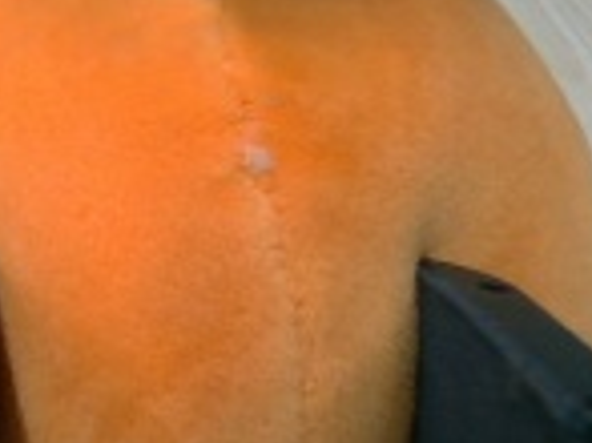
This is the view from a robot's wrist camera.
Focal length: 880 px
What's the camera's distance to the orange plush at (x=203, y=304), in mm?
79

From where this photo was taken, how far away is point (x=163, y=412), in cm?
7.9

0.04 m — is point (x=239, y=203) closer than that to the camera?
No.

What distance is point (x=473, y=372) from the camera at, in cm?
8.2

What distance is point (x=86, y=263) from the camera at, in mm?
80

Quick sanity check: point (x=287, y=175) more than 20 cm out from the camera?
No.

